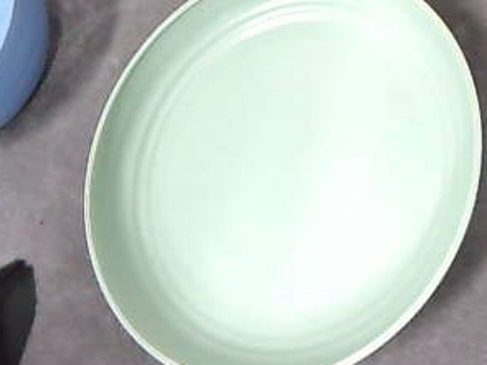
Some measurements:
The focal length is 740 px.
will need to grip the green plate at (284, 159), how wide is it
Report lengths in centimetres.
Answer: Best guess: 19.5 centimetres.
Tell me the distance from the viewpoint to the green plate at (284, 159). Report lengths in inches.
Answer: The camera is 14.2 inches from the green plate at (284, 159).
